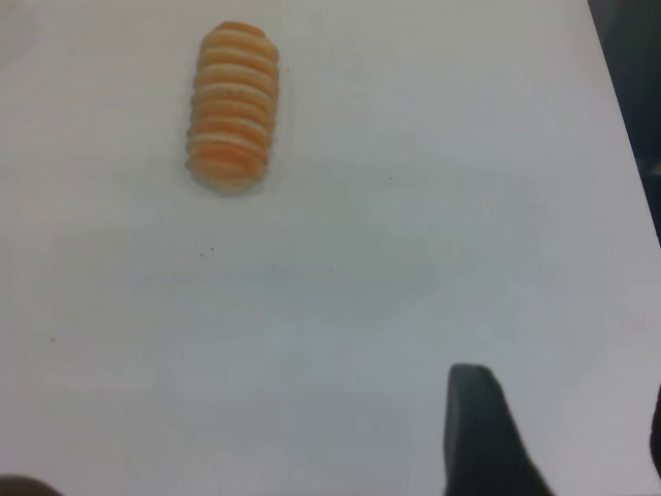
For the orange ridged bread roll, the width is 0.063 metres.
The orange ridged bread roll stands 0.043 metres high.
